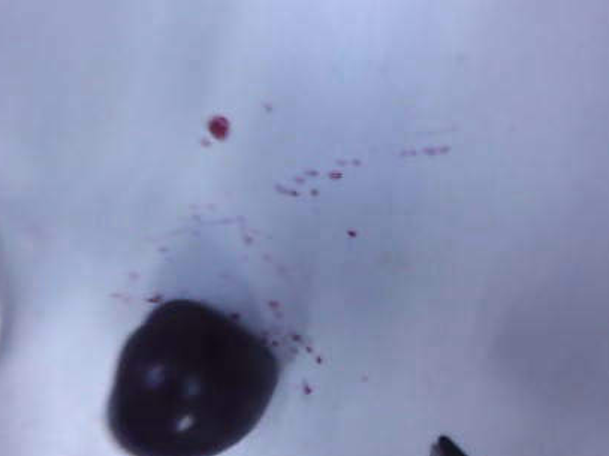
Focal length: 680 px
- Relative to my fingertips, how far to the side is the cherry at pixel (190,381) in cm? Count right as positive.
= -0.2
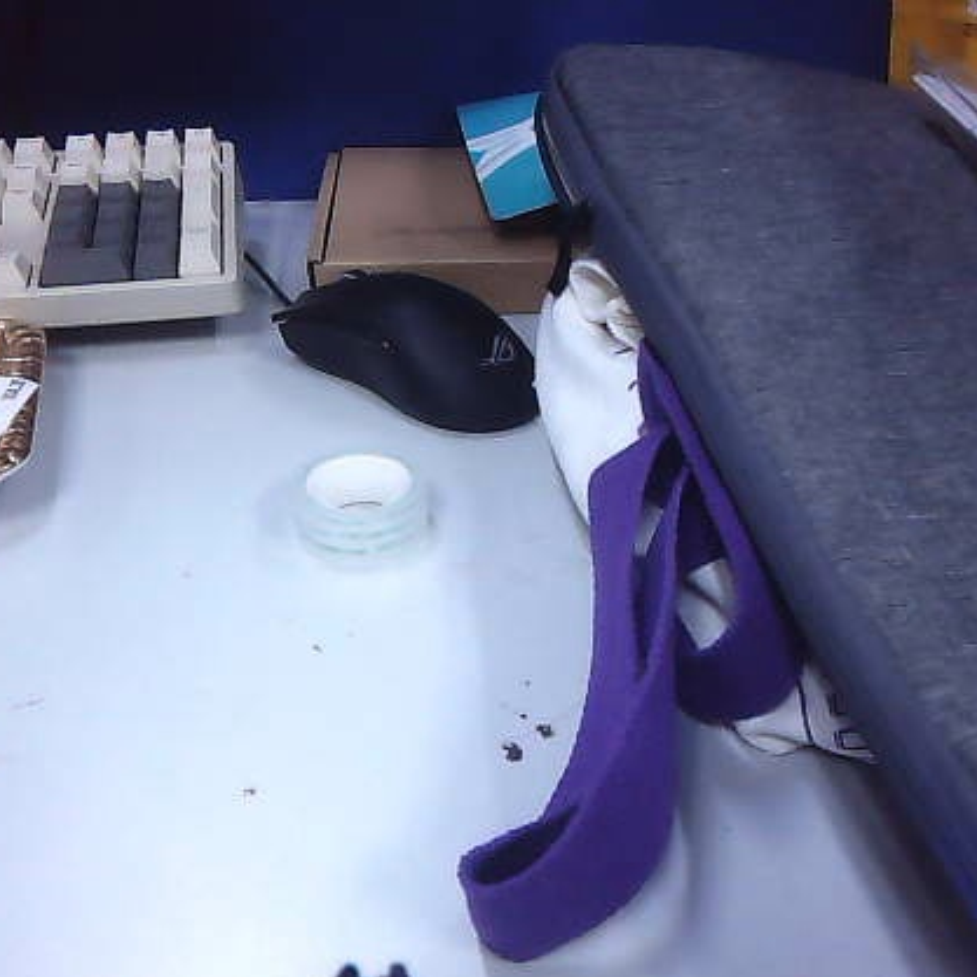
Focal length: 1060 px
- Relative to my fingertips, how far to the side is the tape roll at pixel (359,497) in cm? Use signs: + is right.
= -3.5
